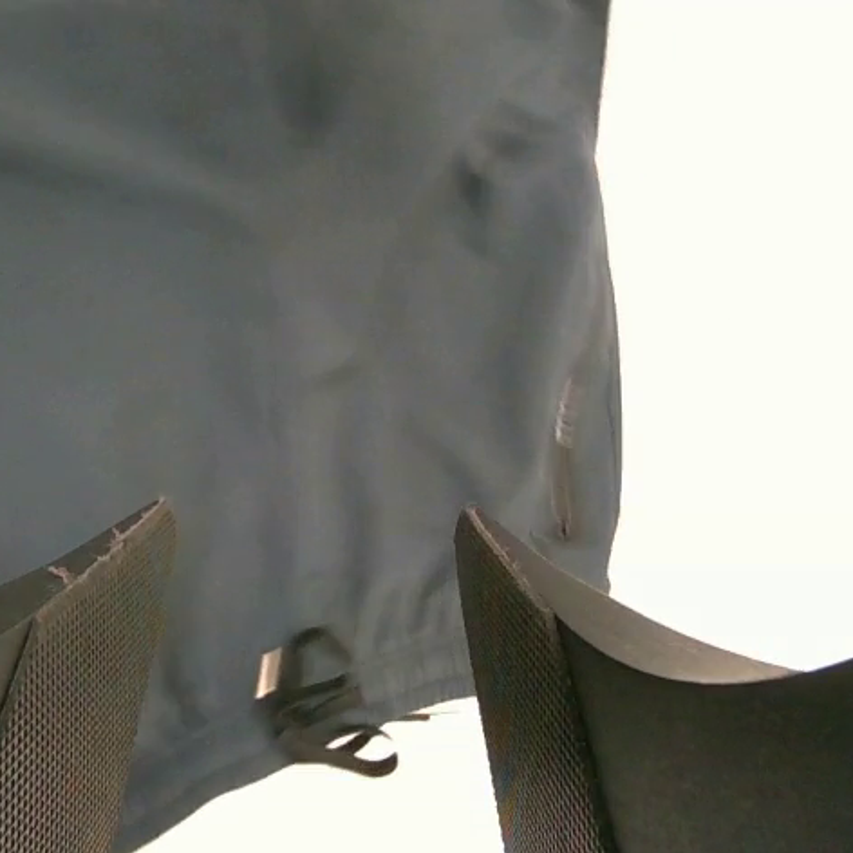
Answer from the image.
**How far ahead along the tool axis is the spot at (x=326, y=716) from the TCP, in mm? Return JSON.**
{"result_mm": 35}

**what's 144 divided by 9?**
144 divided by 9 is 16.

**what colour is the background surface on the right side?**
It's white, close to blown out.

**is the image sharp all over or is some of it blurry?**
Some of it is blurry, the fabric looks soft and smeared while the gripper texture is fairly crisp.

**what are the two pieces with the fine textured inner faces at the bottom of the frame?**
gripper fingers

